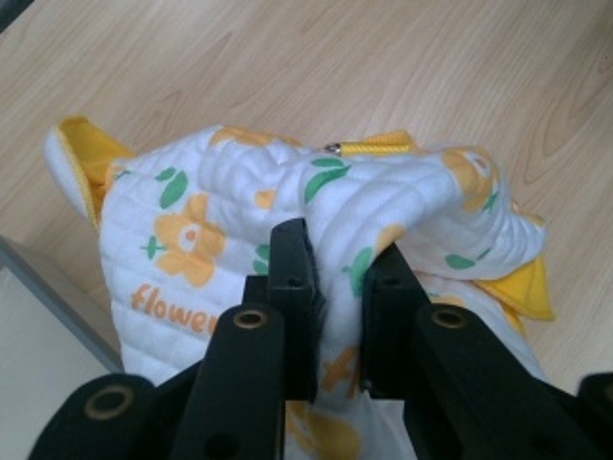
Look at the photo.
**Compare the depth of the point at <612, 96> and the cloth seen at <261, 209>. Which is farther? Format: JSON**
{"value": "point at <612, 96>"}

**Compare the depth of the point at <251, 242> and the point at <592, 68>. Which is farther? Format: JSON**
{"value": "point at <592, 68>"}

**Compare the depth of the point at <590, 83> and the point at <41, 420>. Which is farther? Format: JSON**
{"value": "point at <590, 83>"}

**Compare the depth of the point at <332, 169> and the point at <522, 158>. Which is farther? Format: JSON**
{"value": "point at <522, 158>"}

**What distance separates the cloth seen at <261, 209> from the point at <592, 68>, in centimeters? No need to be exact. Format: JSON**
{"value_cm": 34}

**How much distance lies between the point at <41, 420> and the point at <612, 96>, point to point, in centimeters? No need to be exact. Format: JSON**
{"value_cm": 49}

